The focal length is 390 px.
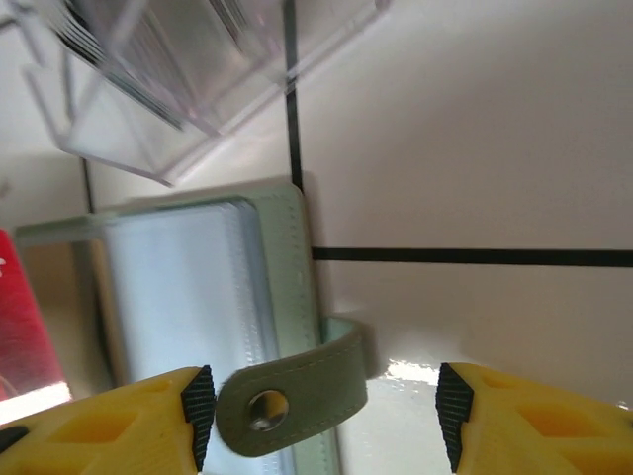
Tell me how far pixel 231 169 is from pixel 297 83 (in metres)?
0.035

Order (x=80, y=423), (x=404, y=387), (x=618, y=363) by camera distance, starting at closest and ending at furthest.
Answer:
1. (x=80, y=423)
2. (x=618, y=363)
3. (x=404, y=387)

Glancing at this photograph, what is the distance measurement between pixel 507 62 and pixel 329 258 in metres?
0.067

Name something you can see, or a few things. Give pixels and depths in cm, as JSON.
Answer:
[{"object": "white tiled table", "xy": [475, 129], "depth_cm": 9.4}, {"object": "sage-green card holder", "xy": [282, 213], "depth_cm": 11.9}]

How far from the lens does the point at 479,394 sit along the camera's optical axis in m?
0.073

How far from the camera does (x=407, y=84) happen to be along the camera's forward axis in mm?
100

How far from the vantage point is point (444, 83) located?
3.77 inches

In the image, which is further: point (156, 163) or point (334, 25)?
point (156, 163)

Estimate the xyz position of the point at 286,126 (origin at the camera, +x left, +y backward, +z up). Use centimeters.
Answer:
(0.9, -11.7, 3.4)

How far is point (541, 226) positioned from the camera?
0.300 ft

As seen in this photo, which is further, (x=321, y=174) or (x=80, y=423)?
(x=321, y=174)

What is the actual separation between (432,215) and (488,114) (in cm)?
2.7

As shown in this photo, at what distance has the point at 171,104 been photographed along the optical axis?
5.32 inches

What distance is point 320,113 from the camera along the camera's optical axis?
111mm

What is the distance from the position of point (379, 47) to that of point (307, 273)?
0.214 ft

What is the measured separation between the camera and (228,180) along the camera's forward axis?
0.423 feet

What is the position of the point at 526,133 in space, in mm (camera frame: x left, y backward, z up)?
(-49, -90, 25)

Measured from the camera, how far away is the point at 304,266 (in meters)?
0.117
